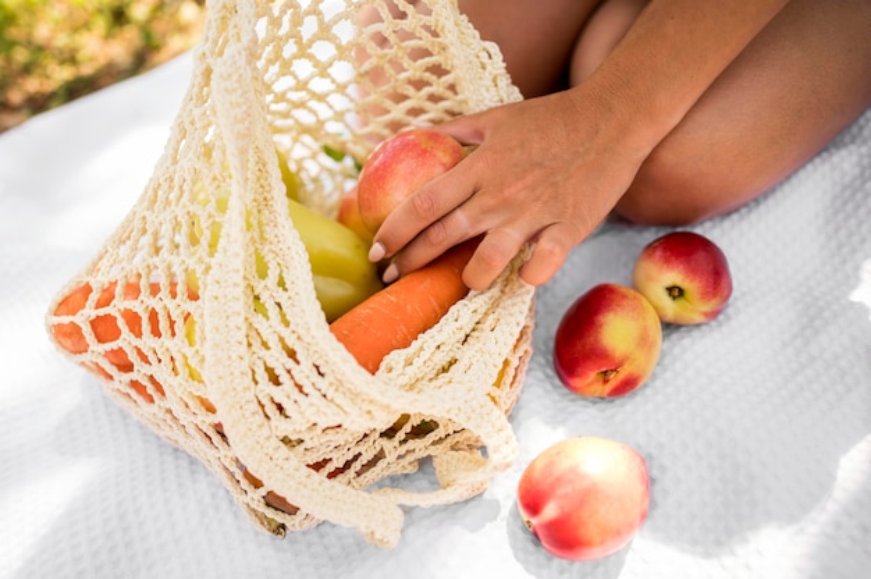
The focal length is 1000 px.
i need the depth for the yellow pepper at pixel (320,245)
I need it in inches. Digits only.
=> 22.9
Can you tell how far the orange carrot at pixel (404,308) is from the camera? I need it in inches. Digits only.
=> 21.5
